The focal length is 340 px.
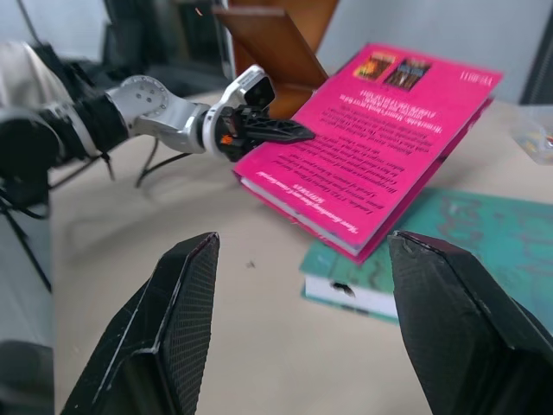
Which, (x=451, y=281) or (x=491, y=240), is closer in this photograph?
(x=451, y=281)

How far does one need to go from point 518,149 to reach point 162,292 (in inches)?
22.32

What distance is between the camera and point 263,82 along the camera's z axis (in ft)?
1.396

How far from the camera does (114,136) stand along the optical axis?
394mm

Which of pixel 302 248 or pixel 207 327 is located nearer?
pixel 207 327

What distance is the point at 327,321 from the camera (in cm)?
28.2

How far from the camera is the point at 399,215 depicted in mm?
302

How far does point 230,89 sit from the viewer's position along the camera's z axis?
0.412 metres

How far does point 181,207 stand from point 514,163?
17.54 inches

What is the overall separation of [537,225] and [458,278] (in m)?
0.318

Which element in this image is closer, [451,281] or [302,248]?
[451,281]

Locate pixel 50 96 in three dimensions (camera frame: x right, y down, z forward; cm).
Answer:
(-89.6, -44.7, 135.8)

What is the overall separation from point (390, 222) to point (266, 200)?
0.121m

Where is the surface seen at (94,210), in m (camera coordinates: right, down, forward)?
(-0.233, 0.004, 0.442)

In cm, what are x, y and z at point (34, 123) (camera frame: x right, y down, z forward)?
(-23.4, -8.3, 33.2)

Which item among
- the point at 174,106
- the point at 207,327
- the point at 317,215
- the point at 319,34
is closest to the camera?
the point at 207,327

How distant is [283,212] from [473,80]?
0.757 ft

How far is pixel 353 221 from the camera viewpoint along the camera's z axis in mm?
285

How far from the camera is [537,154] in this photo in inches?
17.46

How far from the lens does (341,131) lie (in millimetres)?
351

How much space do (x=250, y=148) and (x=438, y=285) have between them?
32.9 cm

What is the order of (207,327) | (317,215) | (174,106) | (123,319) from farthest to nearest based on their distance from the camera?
(174,106) → (317,215) → (207,327) → (123,319)

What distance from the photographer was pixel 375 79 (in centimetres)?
37.8
